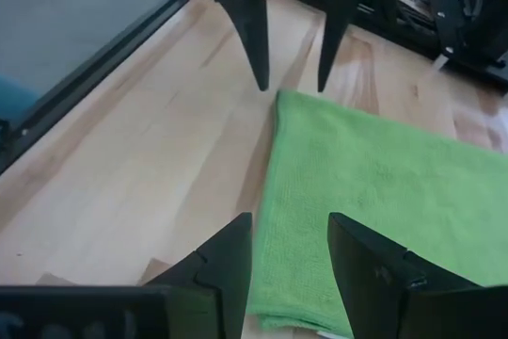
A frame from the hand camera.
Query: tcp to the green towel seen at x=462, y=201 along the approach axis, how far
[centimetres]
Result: 14.9 cm
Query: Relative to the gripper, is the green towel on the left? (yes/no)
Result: No
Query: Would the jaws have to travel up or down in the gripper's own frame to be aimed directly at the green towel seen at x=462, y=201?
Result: Down
